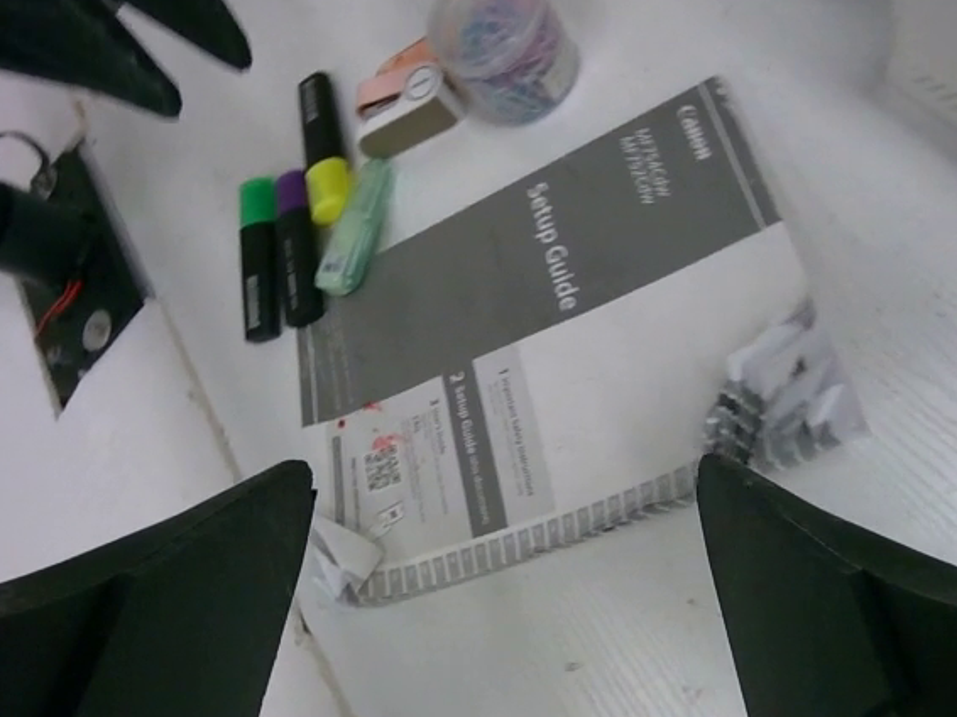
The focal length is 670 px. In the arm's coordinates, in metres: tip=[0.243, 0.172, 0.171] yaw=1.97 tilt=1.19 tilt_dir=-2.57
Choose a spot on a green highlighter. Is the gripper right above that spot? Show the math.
Green highlighter: pixel (352, 240)
Going straight down, the gripper lands at: (650, 514)
Offset right in the image ≈ -0.158 m
Offset up in the image ≈ 0.157 m
Image right, in the arm's axes = (cos(yaw), sin(yaw)) = (cos(1.97), sin(1.97)) = (-0.389, 0.921)
Image up, in the arm's axes = (-sin(yaw), cos(yaw)) = (-0.921, -0.389)
Move = offset right * image right + offset up * image up = -0.158 * (-0.389, 0.921) + 0.157 * (-0.921, -0.389) = (-0.083, -0.207) m
New position = tip + move = (0.243, 0.172) + (-0.083, -0.207) = (0.160, -0.035) m
Length of the move = sqrt((-0.083)^2 + (-0.207)^2) = 0.223 m
Lined up (within 0.02 m)? 0.223 >= 0.02, so no
